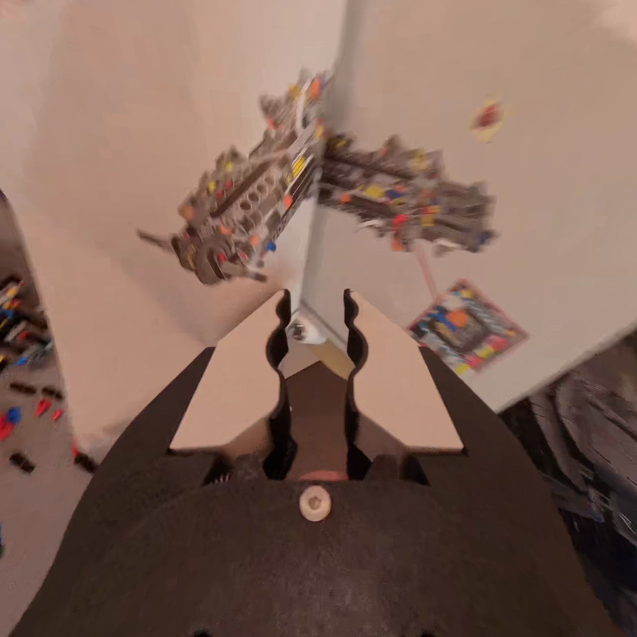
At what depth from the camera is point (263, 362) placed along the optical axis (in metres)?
0.086

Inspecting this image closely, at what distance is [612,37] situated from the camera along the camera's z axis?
0.112 metres

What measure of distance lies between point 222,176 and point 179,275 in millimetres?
60

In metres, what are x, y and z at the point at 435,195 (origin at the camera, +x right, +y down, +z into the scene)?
(0.063, -0.066, 0.144)

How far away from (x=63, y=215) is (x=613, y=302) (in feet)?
0.863

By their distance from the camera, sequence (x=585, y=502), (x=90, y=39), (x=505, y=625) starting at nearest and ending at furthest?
(x=505, y=625) < (x=90, y=39) < (x=585, y=502)

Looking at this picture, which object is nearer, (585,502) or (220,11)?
(220,11)

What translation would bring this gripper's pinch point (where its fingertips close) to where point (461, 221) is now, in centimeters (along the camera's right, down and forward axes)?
(7.6, -3.7, -1.0)

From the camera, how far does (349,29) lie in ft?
0.470

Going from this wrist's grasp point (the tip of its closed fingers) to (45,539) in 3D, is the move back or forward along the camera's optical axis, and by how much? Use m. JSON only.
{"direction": "forward", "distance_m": 0.090}

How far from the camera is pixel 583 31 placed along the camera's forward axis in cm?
11.5

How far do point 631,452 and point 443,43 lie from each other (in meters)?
0.346

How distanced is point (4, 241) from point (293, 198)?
41.4 centimetres

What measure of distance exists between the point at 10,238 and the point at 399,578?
20.14 inches

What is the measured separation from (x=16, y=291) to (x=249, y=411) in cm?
39.8

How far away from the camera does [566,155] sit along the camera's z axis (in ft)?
0.408

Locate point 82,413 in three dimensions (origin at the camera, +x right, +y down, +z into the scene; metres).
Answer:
(-0.099, 0.040, 0.112)

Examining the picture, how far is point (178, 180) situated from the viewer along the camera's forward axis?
5.57 inches

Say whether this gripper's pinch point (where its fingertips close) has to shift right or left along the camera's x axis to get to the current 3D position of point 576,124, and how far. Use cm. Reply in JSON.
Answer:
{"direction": "right", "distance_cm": 11.6}

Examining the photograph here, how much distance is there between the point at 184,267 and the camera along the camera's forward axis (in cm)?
13.3

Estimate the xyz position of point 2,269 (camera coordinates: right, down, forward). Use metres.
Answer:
(-0.376, -0.059, 0.318)

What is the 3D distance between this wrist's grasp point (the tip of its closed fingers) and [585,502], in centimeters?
36.7

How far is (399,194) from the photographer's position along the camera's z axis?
149 mm

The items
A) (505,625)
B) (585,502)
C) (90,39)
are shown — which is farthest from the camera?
(585,502)

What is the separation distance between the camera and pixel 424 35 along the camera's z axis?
0.436ft

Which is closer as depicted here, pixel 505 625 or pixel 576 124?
pixel 505 625
